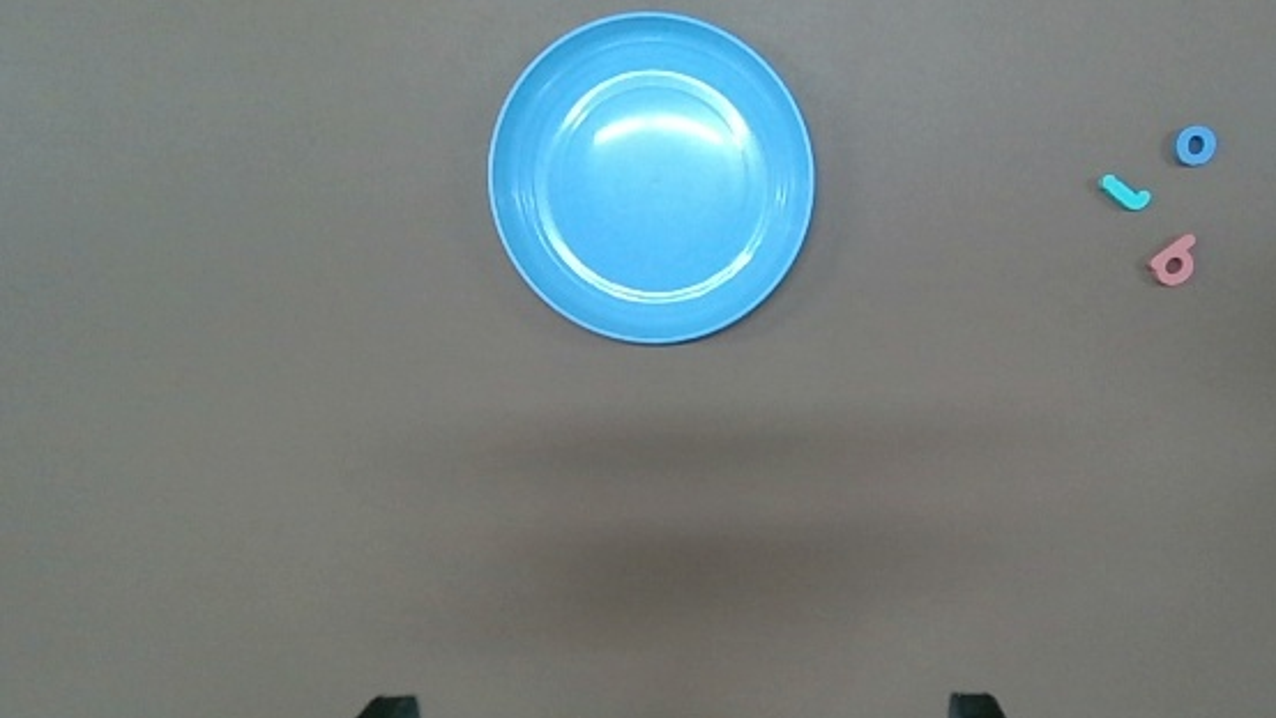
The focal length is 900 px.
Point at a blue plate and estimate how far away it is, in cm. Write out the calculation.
Location: (652, 157)
Edges: (651, 12), (651, 341)
Apparent size = 341 - 12 = 329 px
Physical size ~ 19.9 cm
Distance = focal length * physical size / apparent size = 900 * 19.9 / 329 = 54.4 cm
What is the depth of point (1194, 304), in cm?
58.4
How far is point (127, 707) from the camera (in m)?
0.626
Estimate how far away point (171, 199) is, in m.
0.564
